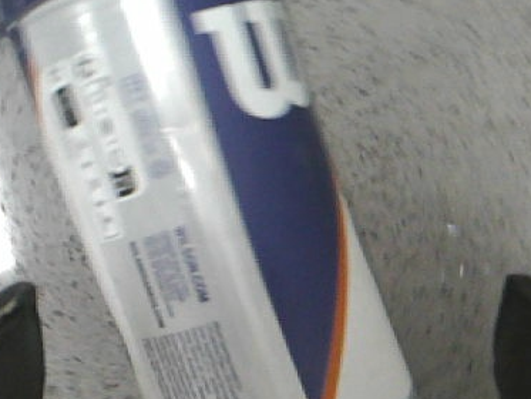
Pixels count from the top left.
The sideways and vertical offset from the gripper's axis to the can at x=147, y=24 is 3 cm left and 4 cm up.
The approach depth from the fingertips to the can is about 6 cm.
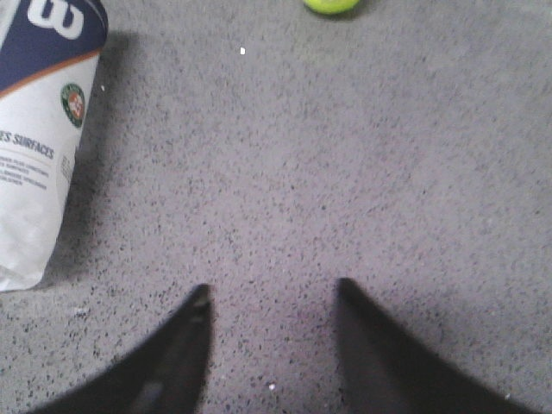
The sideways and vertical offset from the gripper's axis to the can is 15 cm left and 7 cm up.
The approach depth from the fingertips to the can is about 20 cm.
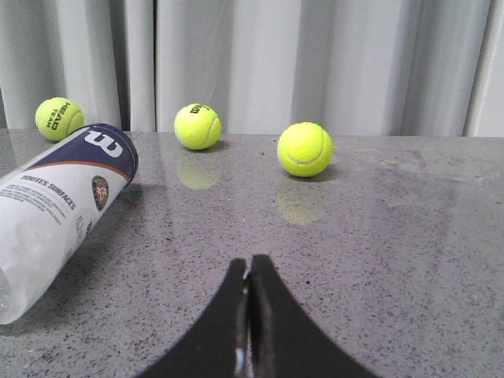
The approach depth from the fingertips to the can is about 15 cm.
